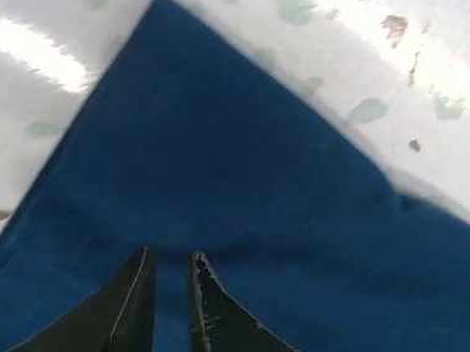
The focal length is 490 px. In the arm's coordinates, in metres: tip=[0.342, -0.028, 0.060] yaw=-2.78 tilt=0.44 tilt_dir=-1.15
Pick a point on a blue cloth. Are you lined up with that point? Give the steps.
Blue cloth: pixel (189, 152)
Spot straight below the gripper: (176, 194)
Gap right in the image ≈ 0.005 m
Gap up in the image ≈ 0.017 m
Image right, in the arm's axes = (cos(yaw), sin(yaw)) = (cos(-2.78), sin(-2.78)) = (-0.935, -0.354)
Image up, in the arm's axes = (-sin(yaw), cos(yaw)) = (0.354, -0.935)
Move = gap right · image right + gap up · image up = 0.005 · (-0.935, -0.354) + 0.017 · (0.354, -0.935) = (0.001, -0.018) m
Goal = tip + move = (0.342, -0.028) + (0.001, -0.018) = (0.343, -0.046) m
Distance to move = √(0.001² + (-0.018)²) = 0.018 m
Lined up (within 0.02 m)? 0.018 < 0.02, so yes
